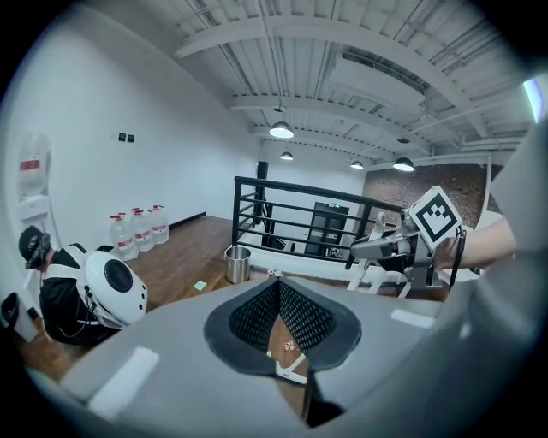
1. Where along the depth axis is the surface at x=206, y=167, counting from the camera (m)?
2.576
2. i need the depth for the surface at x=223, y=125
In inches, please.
104.4
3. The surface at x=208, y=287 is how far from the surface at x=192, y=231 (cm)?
133.1
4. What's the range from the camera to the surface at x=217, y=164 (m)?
2.959
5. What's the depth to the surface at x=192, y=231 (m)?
1.999
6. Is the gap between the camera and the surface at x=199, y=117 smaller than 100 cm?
no
